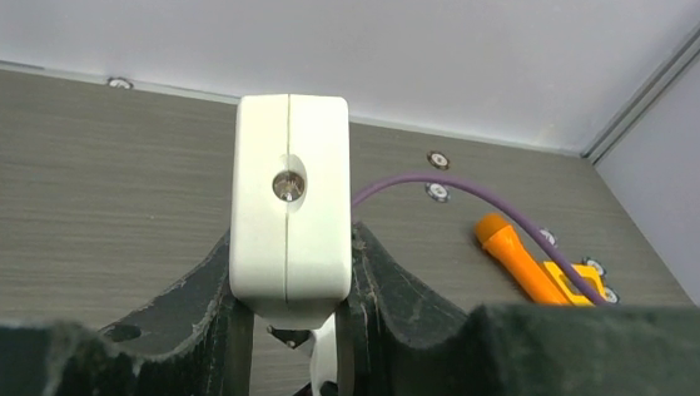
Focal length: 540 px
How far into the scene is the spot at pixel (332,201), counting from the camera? About 0.087 m.
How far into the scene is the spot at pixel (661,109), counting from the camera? About 1.003 m.
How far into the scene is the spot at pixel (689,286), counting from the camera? About 0.919 m.
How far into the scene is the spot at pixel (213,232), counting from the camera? About 0.618 m.
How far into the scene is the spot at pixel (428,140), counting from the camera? About 0.919 m.
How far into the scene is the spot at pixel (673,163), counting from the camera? About 0.978 m.
